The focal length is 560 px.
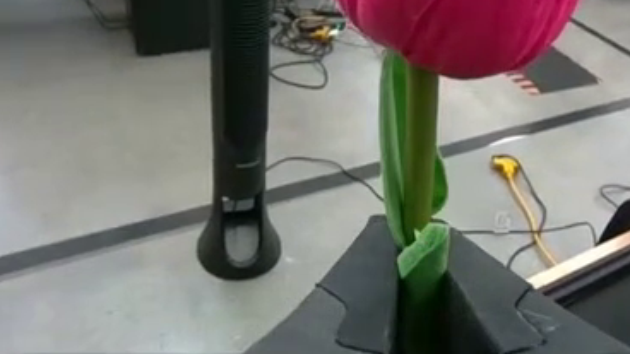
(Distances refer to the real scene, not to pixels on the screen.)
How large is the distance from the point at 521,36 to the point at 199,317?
5.094 ft

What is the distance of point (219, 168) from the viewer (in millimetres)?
1493

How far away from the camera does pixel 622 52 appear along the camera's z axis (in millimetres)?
2987

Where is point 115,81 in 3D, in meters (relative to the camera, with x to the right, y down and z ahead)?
(-0.851, -0.415, 2.426)

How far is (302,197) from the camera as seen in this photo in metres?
1.926

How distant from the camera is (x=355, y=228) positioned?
5.969 ft

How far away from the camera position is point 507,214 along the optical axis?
6.244ft

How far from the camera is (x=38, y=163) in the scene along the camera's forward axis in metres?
1.993

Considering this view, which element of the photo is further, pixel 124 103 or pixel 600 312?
pixel 124 103

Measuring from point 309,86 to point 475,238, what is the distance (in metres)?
1.062

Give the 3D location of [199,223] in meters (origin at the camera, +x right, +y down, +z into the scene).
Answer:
(-0.363, 0.144, 1.812)

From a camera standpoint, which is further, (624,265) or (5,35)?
(5,35)

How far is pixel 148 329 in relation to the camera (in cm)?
150.6

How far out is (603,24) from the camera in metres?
3.273

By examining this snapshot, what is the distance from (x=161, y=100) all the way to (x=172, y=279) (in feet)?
3.167

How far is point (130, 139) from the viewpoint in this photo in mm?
2125

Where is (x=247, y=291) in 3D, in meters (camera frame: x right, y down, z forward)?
(-0.187, 0.322, 1.611)

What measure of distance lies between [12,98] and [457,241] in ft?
8.325

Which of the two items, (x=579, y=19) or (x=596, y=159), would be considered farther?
(x=579, y=19)

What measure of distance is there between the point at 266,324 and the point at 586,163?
1.450 metres

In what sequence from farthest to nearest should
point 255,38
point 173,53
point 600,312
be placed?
point 173,53
point 255,38
point 600,312

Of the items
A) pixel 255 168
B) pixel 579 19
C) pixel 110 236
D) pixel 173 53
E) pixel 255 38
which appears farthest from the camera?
pixel 579 19

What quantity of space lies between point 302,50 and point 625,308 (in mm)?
2328
